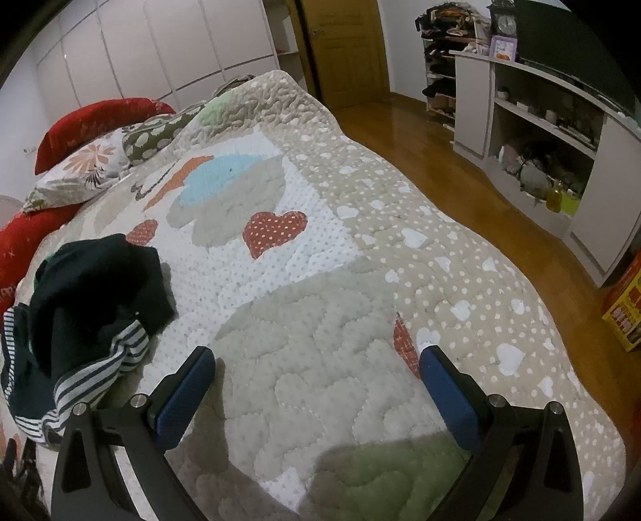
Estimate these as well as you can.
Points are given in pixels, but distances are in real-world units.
<question>Point (156, 316) is how far from point (286, 86)? Tell me briefly.</question>
<answer>Just about 34.5 cm.</answer>
<question>Point (156, 316) vs point (421, 417): how much deeper into the scene is the first? Tell me briefly.</question>
<answer>4.4 cm, approximately.</answer>
<question>Of point (356, 260) and point (229, 239), which sits deeper in the scene? Answer in a sentence.</question>
<answer>My answer is point (229, 239).</answer>
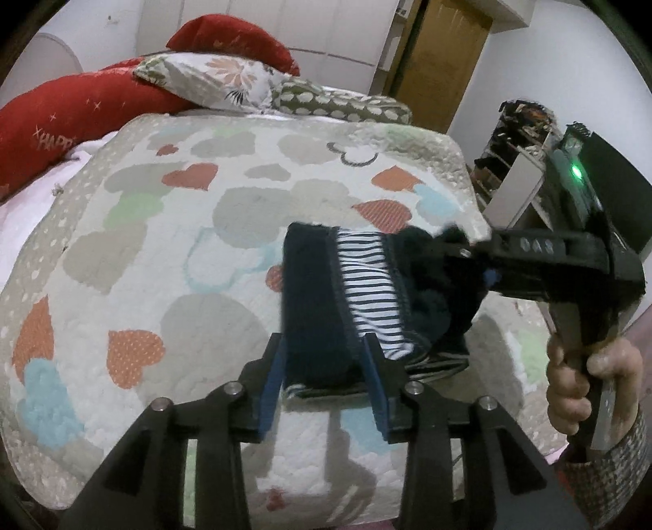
<question>Point (487, 180) is how far from point (428, 98)? Tell me briefly.</question>
<answer>Just about 126.6 cm.</answer>
<question>Point (393, 85) vs point (120, 355): how much deeper into the scene is the first? Tell me briefly.</question>
<answer>195.9 cm, approximately.</answer>
<question>Of point (313, 341) and point (120, 169), which sits deeper in the scene? Answer in a sentence.</question>
<answer>My answer is point (120, 169).</answer>
